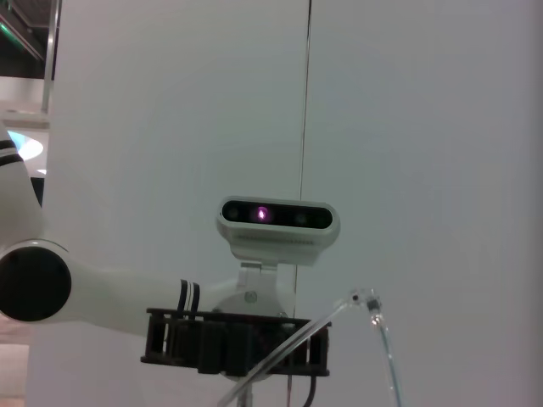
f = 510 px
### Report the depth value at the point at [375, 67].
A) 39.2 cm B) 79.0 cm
B) 79.0 cm

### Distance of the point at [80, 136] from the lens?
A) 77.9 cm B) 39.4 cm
A) 77.9 cm

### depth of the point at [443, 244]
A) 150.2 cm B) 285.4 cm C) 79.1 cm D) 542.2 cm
C) 79.1 cm

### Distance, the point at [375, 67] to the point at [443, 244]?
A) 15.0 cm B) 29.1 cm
B) 29.1 cm

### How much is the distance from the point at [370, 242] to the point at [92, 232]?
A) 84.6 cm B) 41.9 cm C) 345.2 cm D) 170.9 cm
B) 41.9 cm

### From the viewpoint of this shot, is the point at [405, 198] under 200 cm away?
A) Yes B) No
A) Yes

